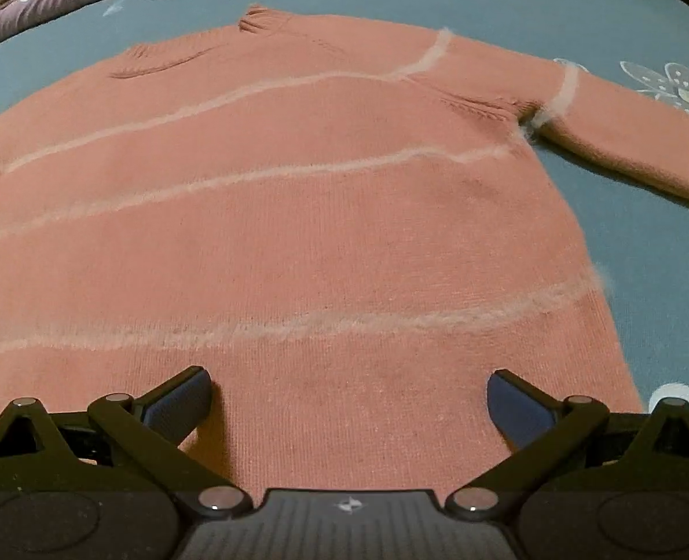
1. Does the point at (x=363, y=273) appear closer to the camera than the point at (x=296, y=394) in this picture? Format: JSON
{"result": false}
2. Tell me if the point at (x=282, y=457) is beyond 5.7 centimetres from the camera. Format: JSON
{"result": true}
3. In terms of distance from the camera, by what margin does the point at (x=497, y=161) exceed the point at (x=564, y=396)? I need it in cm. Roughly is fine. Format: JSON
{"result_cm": 6}
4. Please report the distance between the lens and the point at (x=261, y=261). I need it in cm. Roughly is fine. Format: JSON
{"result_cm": 17}
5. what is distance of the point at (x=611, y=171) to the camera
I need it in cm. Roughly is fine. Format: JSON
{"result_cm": 20}
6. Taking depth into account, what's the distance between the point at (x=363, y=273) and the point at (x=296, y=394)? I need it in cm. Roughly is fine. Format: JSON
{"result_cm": 5}
